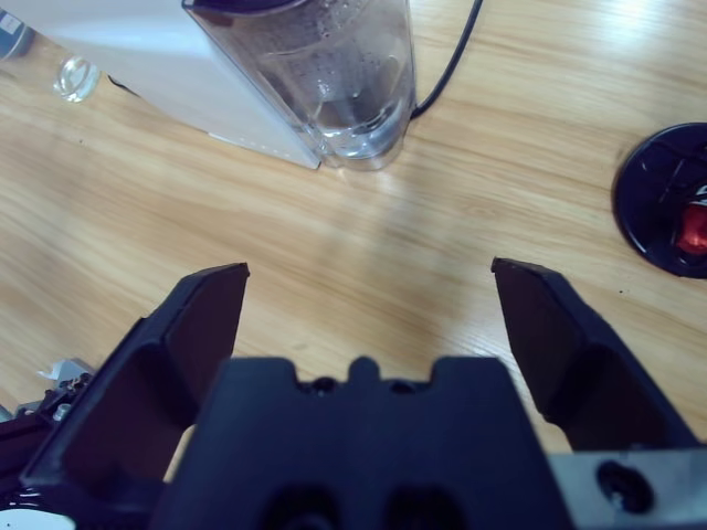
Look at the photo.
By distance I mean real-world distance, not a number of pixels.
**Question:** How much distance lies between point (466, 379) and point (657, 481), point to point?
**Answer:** Around 3.0 centimeters.

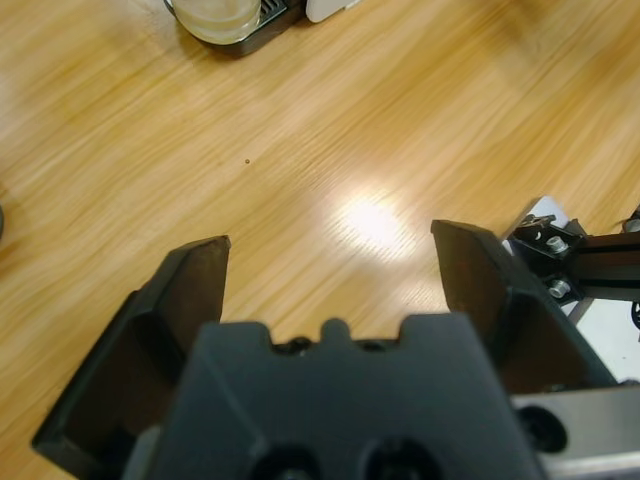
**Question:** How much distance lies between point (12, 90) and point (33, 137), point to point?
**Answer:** Around 4.2 centimeters.

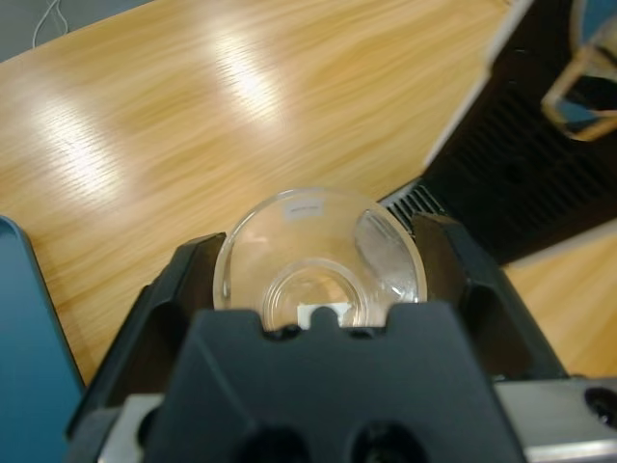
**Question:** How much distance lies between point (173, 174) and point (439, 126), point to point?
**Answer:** Around 23.3 centimeters.

